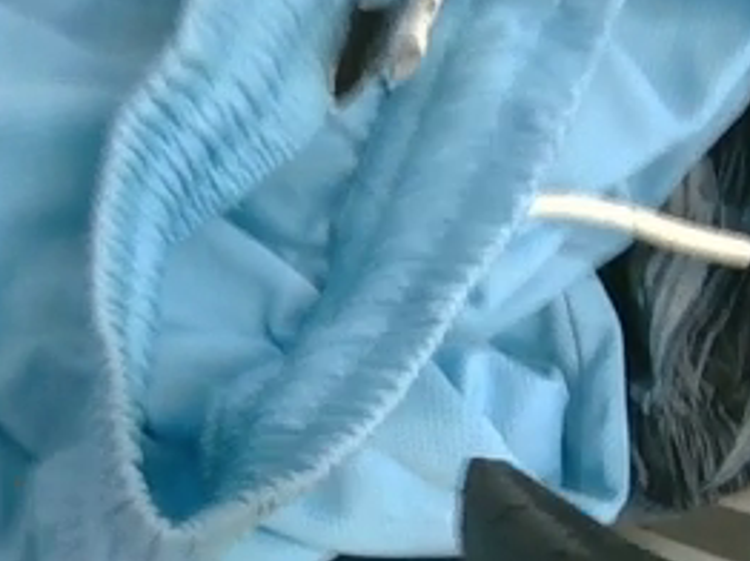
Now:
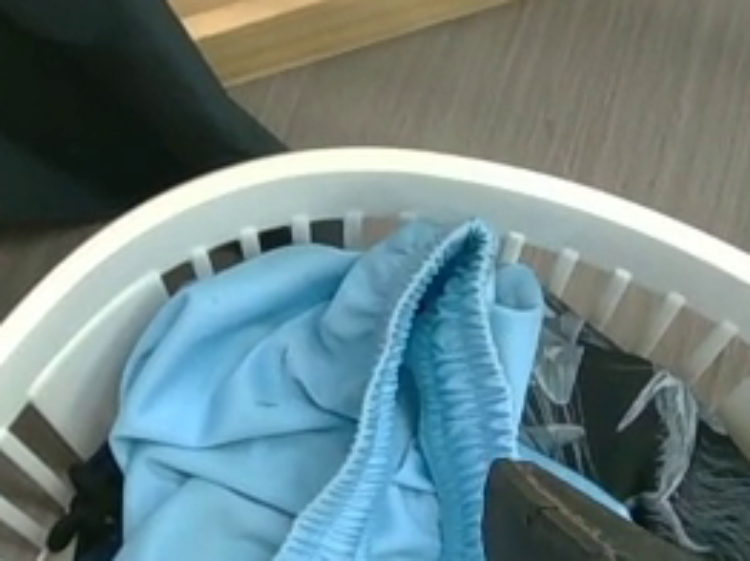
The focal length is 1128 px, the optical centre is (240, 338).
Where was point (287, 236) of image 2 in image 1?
out of view
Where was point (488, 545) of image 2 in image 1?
on the gripper
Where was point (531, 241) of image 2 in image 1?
out of view
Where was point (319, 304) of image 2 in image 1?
out of view
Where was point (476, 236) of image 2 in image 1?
out of view
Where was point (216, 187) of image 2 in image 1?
out of view
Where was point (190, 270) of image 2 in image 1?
out of view
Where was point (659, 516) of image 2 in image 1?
out of view
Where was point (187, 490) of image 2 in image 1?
out of view
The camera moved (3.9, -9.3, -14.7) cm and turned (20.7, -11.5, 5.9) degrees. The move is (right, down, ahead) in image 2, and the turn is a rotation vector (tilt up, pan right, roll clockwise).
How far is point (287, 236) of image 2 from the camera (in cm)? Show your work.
Same point in image 1: out of view, so can't triangulate
Depth by eye ≈ 47.3 cm
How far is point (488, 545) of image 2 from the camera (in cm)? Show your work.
Same point in image 1: it moves with the camera, so can't triangulate
Depth by eye ≈ 14.7 cm
